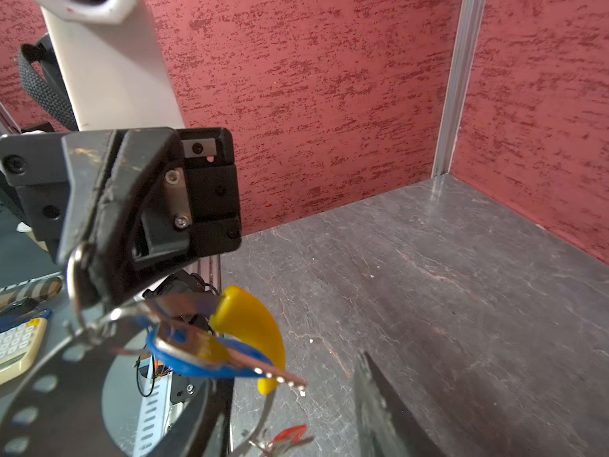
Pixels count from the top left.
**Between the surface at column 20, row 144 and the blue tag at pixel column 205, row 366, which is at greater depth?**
the surface at column 20, row 144

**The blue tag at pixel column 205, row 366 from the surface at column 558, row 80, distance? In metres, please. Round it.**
About 0.74 meters, straight-line.

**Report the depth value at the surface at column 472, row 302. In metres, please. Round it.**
It's 0.48 meters away.

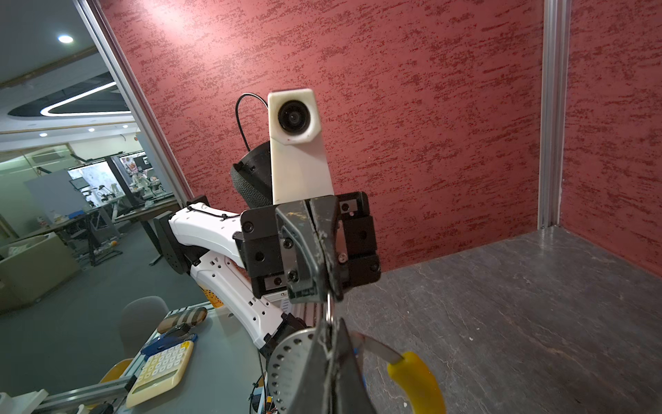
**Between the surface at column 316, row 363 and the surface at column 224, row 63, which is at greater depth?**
the surface at column 224, row 63

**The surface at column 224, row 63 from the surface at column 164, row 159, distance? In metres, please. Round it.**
About 0.29 meters, straight-line.

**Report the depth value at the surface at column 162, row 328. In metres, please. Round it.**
It's 0.73 meters away.

